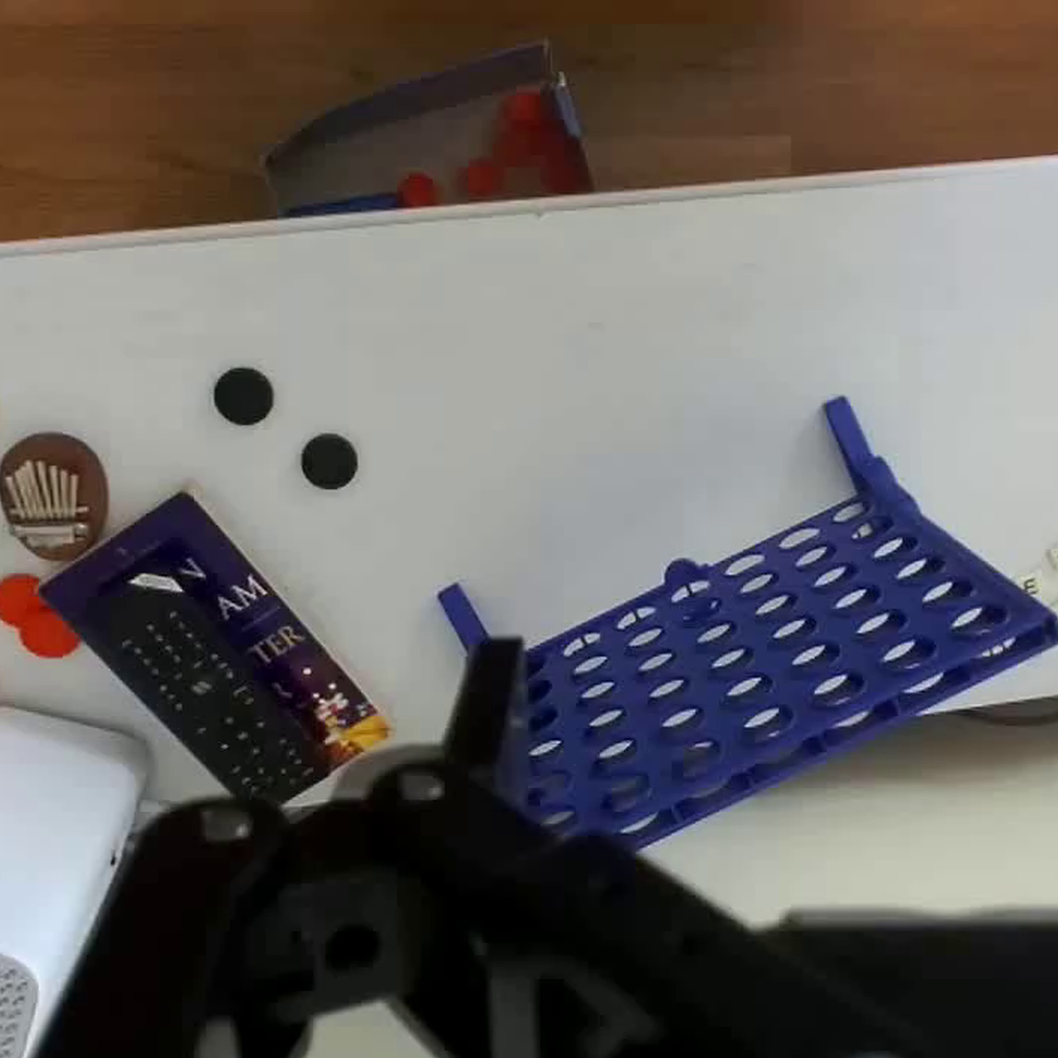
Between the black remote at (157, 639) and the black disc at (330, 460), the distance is 0.137 m.
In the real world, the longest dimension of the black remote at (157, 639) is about 0.159 m.
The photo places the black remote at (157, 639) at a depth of 0.600 m.
